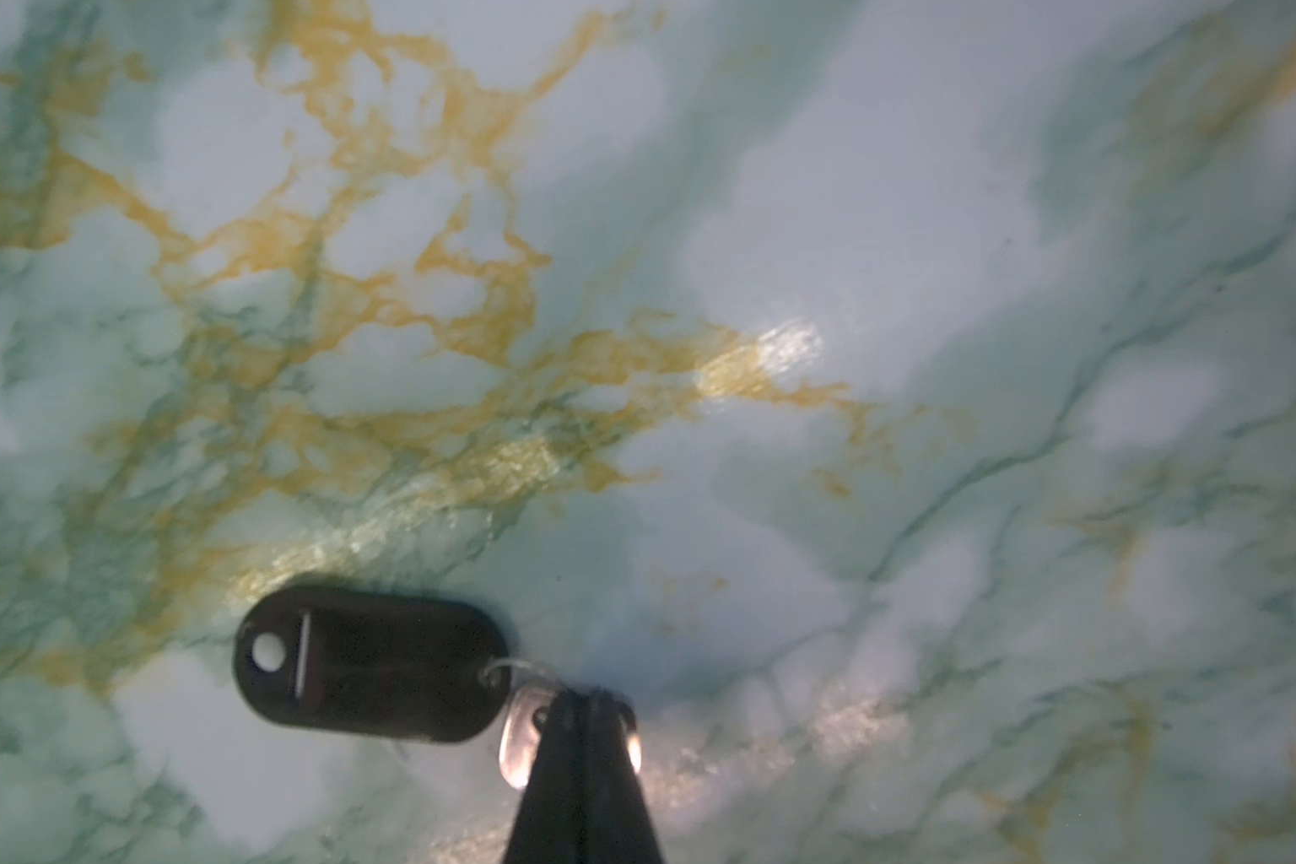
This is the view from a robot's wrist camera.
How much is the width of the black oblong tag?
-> 24 mm
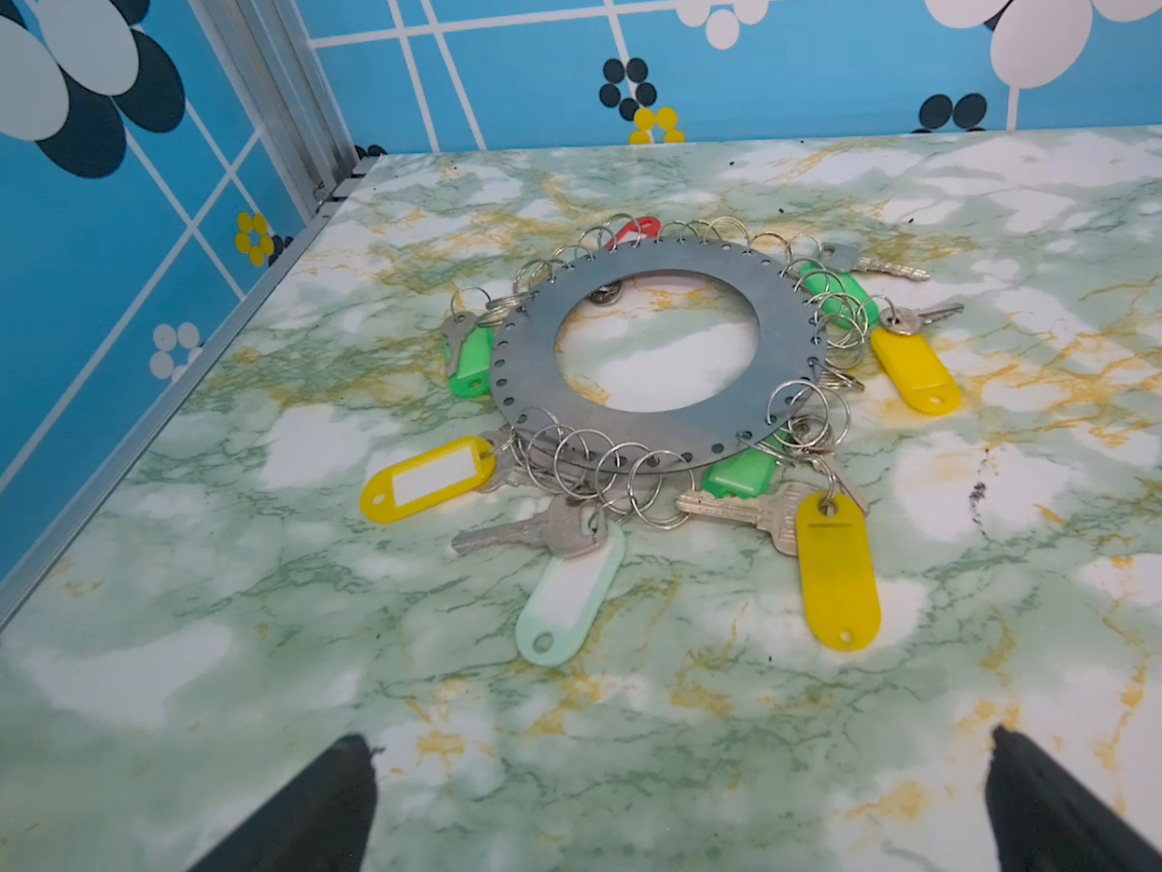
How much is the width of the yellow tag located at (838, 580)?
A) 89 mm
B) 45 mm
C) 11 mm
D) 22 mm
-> D
